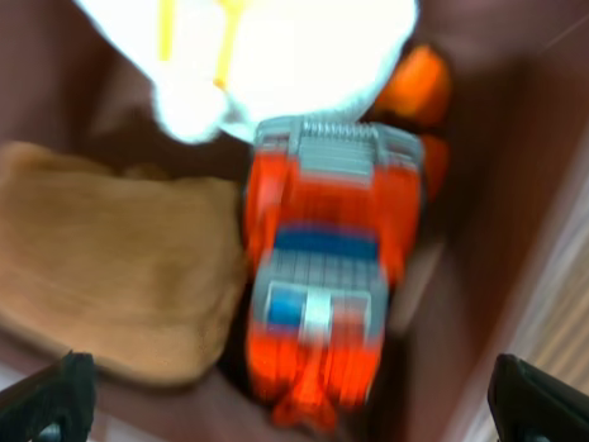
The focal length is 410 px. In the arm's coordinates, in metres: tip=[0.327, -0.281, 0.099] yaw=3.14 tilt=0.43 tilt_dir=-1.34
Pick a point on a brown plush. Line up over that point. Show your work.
Brown plush: pixel (93, 255)
Spot straight below the gripper: (301, 334)
Error right in the picture ~ -0.065 m
Error up in the picture ~ 0.024 m
Picture right, in the arm's axes = (cos(yaw), sin(yaw)) = (cos(3.14), sin(3.14)) = (-1.000, 0.002)
Picture up, in the arm's axes = (-sin(yaw), cos(yaw)) = (-0.002, -1.000)
Move = error right * picture right + error up * picture up = -0.065 * (-1.000, 0.002) + 0.024 * (-0.002, -1.000) = (0.065, -0.024) m
Goal = tip + move = (0.327, -0.281) + (0.065, -0.024) = (0.392, -0.305) m
Length of the move = sqrt(0.065**2 + (-0.024)**2) = 0.069 m
Lined up already (within 0.02 m)? 0.069 >= 0.02, so no
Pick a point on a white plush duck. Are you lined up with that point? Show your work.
White plush duck: pixel (247, 61)
Spot straight below the gripper: (301, 334)
Error right in the picture ~ -0.018 m
Error up in the picture ~ 0.085 m
Picture right, in the arm's axes = (cos(yaw), sin(yaw)) = (cos(3.14), sin(3.14)) = (-1.000, 0.002)
Picture up, in the arm's axes = (-sin(yaw), cos(yaw)) = (-0.002, -1.000)
Move = error right * picture right + error up * picture up = -0.018 * (-1.000, 0.002) + 0.085 * (-0.002, -1.000) = (0.018, -0.085) m
Goal = tip + move = (0.327, -0.281) + (0.018, -0.085) = (0.345, -0.366) m
Length of the move = sqrt(0.018**2 + (-0.085)**2) = 0.087 m
Lined up (within 0.02 m)? 0.087 >= 0.02, so no
